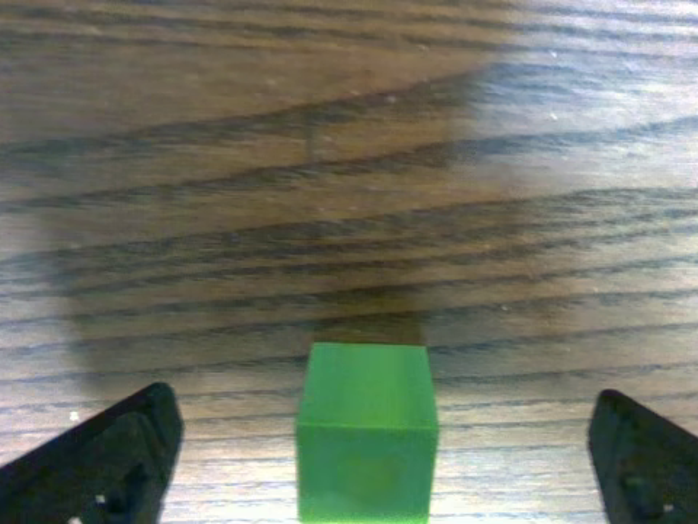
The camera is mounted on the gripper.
Operator: The green cube at pixel 365,422 — depth, in cm? Format: JSON
Robot: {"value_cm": 8.4}
Operator: How far is the green cube at pixel 365,422 laterally from where the fingertips are, in cm? Format: JSON Positive means left.
Robot: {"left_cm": 0.3}
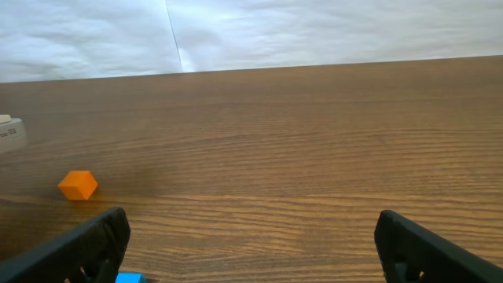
Operator: The small orange cube at pixel 77,185 — depth, in cm? Format: JSON
Robot: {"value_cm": 30.8}
Operator: How far is the small orange cube at pixel 77,185 laterally from where the fingertips are, in cm? Format: JSON Positive means left.
Robot: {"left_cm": 21.2}
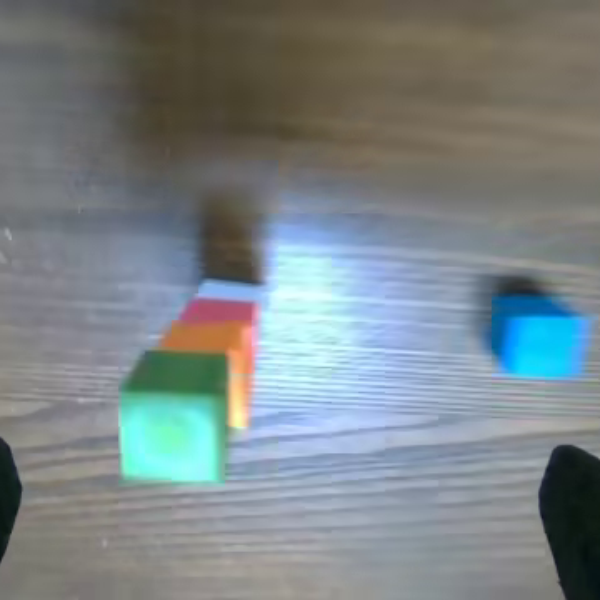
Operator: The small blue cube at pixel 537,339 — depth, in cm? Format: JSON
Robot: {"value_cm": 20.0}
Operator: How far is the green cube at pixel 175,422 laterally from where the fingertips are, in cm? Format: JSON Positive means left.
Robot: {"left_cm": 2.3}
